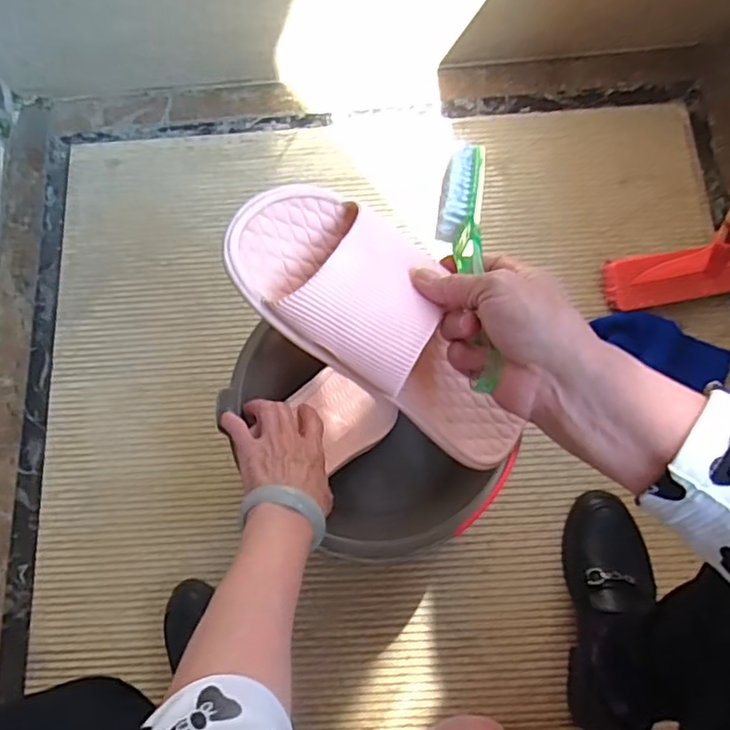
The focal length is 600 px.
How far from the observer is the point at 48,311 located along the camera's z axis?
32.21 inches

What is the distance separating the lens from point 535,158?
834mm

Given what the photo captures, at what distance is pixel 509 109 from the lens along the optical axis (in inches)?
34.40

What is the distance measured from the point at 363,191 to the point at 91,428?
477 millimetres

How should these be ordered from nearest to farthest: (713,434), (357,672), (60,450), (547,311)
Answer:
(713,434) < (547,311) < (357,672) < (60,450)

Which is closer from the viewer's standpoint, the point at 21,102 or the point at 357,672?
the point at 357,672

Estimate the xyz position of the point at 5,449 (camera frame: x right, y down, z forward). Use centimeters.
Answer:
(-46.5, 11.0, 77.4)

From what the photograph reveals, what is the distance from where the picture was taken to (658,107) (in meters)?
0.87

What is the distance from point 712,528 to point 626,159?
703mm

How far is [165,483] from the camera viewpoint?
2.408 feet

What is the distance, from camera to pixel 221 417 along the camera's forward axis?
53.7 centimetres

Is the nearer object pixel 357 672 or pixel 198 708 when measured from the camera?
pixel 198 708

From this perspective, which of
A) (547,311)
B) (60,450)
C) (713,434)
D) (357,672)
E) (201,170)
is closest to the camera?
(713,434)

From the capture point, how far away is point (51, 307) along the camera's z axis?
0.82 m

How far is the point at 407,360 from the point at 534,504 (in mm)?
457

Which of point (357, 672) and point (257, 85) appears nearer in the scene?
point (357, 672)

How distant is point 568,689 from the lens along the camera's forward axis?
66.3 centimetres

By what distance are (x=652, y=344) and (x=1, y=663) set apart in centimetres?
87.2

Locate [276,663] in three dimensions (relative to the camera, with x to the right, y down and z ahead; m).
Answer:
(-0.051, 0.171, 0.343)

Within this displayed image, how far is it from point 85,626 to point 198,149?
0.64 metres

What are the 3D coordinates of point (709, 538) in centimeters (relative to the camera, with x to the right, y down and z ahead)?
(16.0, 8.0, 27.8)

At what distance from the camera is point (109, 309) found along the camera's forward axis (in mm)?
793

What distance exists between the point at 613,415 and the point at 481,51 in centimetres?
76.6
